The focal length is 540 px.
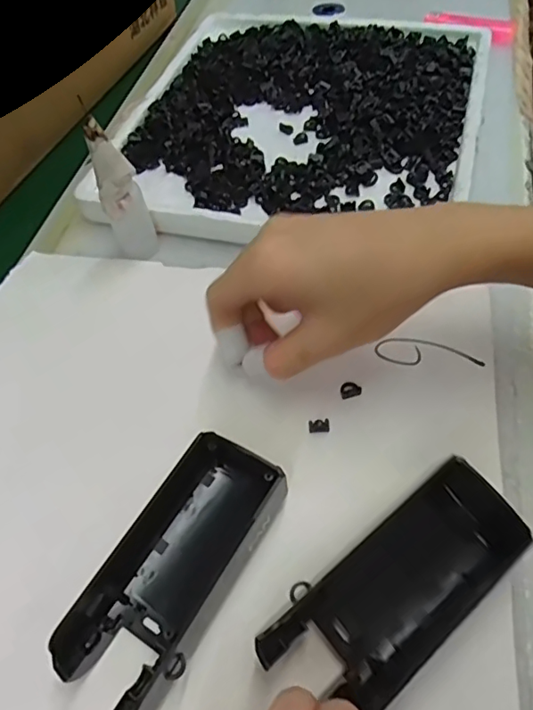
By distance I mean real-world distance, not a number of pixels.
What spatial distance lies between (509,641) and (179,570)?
13.6cm

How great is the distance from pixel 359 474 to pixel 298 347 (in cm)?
6.7

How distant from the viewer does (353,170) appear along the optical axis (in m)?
0.36

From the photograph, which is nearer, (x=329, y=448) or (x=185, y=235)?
(x=329, y=448)

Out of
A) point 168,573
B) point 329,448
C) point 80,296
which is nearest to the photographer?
point 168,573

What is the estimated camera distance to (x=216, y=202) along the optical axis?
13.80 inches

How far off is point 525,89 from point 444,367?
29.3 cm

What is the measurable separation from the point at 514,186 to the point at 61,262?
306 millimetres

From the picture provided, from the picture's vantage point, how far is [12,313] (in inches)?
12.78

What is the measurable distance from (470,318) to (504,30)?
318mm

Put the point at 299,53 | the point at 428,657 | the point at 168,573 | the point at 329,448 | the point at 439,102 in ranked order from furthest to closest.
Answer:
the point at 299,53
the point at 439,102
the point at 329,448
the point at 168,573
the point at 428,657

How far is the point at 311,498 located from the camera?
0.802 ft

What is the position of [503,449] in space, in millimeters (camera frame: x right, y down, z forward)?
(113, 45, 256)

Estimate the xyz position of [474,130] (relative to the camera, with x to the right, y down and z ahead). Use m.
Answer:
(0.142, -0.153, 0.373)

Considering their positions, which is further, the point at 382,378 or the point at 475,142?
the point at 475,142

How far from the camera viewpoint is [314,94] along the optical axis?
41.6cm

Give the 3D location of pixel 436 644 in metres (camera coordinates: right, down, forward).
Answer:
(0.067, 0.115, 0.211)

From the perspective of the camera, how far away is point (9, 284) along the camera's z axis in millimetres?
335

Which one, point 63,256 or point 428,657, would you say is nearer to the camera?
point 428,657

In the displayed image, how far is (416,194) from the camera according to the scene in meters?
0.35

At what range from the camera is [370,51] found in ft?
1.46

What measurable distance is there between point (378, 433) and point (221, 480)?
7.9cm

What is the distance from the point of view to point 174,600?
0.744 feet
